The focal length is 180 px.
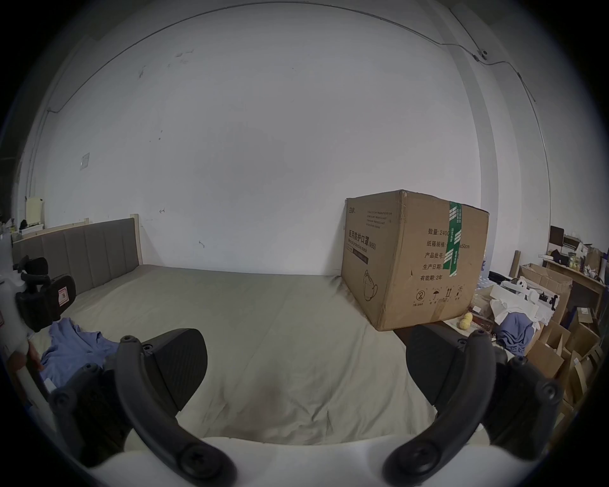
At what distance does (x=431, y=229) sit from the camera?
508mm

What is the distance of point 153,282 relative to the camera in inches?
30.20

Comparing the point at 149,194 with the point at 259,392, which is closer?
the point at 259,392

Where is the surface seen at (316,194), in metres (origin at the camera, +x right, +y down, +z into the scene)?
(0.074, -0.300, 1.072)

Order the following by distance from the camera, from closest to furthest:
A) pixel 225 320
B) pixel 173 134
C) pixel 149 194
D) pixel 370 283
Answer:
pixel 225 320 → pixel 370 283 → pixel 173 134 → pixel 149 194

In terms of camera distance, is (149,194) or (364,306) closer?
(364,306)

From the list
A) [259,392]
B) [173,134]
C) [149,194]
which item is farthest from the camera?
[149,194]

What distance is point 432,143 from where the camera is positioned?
1.028 metres

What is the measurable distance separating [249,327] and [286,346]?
0.154m

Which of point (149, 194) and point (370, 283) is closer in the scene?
point (370, 283)

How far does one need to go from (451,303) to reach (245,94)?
1.651 metres

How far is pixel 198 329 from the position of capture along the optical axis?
50.2cm

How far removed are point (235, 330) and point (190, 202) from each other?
35.48 inches

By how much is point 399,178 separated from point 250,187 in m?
0.988

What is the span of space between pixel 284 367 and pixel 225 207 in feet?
3.120

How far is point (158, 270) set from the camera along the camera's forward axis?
0.936 m

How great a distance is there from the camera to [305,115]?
0.963 meters

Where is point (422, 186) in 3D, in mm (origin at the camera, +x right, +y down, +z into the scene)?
(867, -422, 1096)

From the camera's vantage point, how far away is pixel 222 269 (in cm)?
110.6

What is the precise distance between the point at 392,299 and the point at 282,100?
1.267 metres

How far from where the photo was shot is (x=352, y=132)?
1.002 metres

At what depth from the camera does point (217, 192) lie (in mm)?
1018

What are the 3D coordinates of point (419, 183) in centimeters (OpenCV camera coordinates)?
(83.3, -44.1, 109.1)
